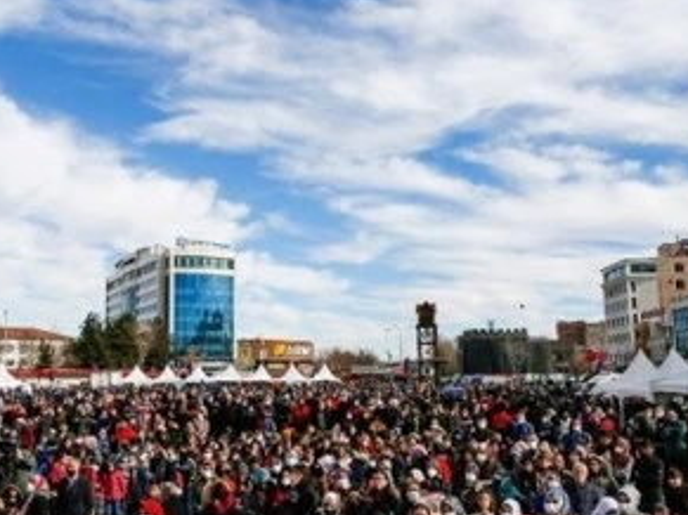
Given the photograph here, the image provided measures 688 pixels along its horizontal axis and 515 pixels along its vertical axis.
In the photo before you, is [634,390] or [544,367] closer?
[634,390]

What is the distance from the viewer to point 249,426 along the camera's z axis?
2333 centimetres

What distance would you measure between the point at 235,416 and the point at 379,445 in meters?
9.54

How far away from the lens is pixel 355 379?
254ft

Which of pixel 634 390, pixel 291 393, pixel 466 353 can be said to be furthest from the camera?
pixel 466 353

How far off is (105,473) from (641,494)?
7941 millimetres

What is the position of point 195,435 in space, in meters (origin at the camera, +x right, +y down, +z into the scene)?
(-3.11, 3.69, 17.29)

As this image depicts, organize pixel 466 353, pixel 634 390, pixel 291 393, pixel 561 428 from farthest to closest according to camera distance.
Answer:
1. pixel 466 353
2. pixel 291 393
3. pixel 634 390
4. pixel 561 428

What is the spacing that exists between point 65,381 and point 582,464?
163 ft

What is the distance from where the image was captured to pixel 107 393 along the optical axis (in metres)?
39.2

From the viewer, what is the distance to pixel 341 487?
36.0ft

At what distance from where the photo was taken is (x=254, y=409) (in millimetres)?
25302

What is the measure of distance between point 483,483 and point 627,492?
87.6 inches

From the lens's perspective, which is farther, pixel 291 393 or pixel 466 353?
pixel 466 353

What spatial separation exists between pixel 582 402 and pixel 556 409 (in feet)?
7.85

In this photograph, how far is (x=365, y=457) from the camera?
13428 mm

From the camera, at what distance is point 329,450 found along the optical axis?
14705mm

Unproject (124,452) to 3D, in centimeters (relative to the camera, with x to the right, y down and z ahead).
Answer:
(-423, 374, 1588)

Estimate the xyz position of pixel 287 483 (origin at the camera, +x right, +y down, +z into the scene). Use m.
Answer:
(-0.81, 3.09, 11.56)

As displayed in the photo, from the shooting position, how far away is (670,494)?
10.7 metres

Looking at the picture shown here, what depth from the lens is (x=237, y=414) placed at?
23947 mm

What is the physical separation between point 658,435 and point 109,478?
10.9 metres
